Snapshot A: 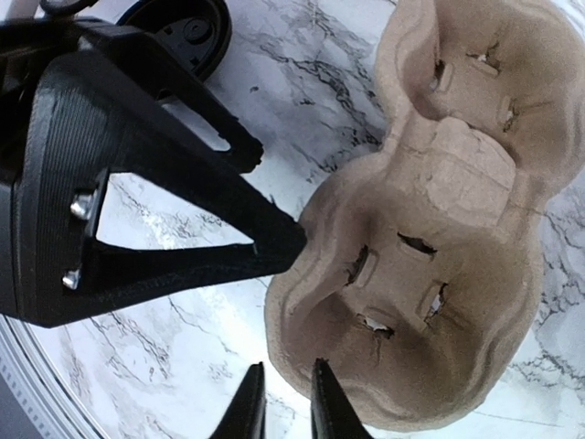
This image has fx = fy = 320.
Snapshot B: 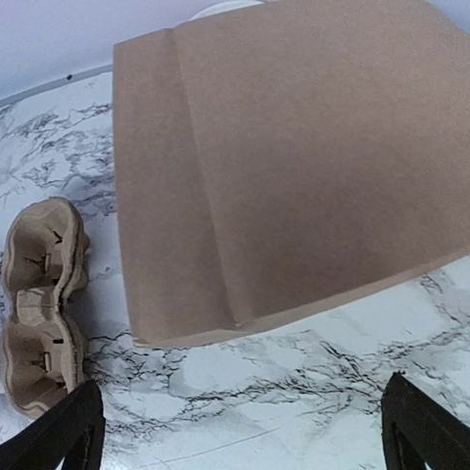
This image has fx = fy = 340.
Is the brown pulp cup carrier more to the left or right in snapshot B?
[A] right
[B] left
[B] left
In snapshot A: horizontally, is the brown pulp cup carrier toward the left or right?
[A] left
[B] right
[B] right
